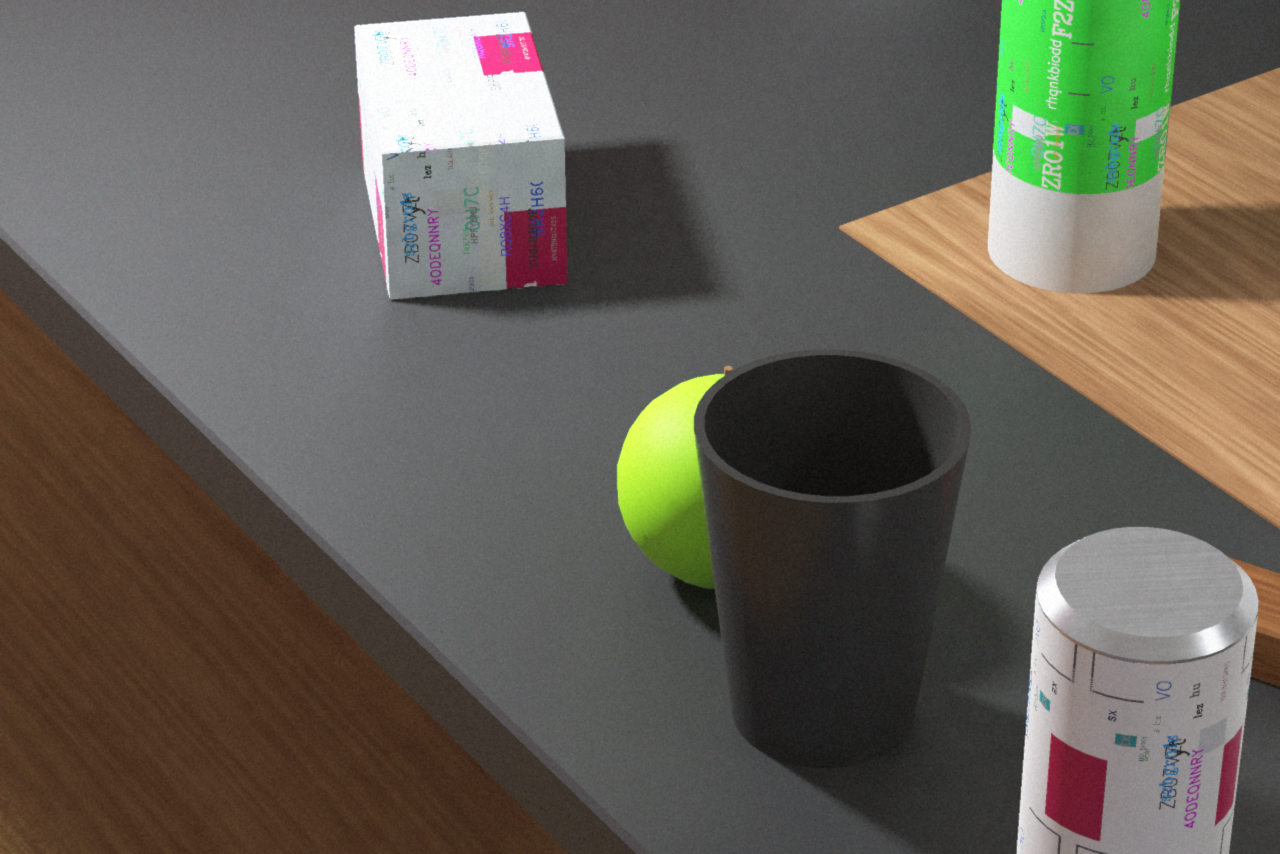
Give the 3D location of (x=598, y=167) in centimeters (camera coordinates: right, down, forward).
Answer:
(-1.6, -9.7, 124.4)

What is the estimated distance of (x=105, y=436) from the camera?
2206 millimetres

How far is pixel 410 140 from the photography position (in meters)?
1.14

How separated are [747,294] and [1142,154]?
146mm

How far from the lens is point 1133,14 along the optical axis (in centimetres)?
110.6

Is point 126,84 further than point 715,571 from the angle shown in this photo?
Yes

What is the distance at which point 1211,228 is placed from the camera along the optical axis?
3.941 ft

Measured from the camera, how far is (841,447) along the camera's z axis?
95.8cm

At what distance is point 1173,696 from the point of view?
784 mm

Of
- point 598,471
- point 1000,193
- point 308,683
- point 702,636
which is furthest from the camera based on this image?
point 308,683

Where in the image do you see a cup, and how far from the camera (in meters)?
(828, 562), 0.898 meters

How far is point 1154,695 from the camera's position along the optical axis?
78.3cm

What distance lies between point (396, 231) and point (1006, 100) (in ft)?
0.71

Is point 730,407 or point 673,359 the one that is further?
point 673,359

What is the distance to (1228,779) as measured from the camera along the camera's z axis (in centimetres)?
81.1

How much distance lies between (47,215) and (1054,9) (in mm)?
377

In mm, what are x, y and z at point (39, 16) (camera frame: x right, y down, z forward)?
(-245, -168, 1352)

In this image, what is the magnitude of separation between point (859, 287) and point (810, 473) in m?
0.22
